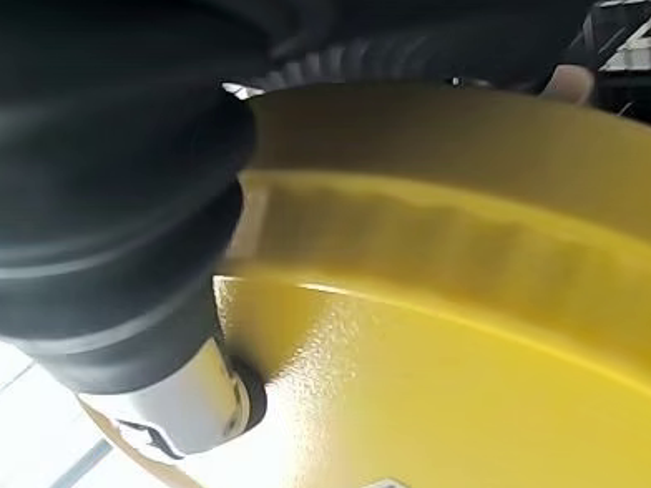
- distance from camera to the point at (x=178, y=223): 6.6cm.
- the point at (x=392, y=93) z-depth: 10.0cm.
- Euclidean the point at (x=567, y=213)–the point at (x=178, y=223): 6.0cm.
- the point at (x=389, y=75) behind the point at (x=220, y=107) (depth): 3.3cm.
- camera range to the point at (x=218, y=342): 9.9cm.
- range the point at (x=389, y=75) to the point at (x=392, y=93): 0.4cm.
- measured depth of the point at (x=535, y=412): 10.4cm.
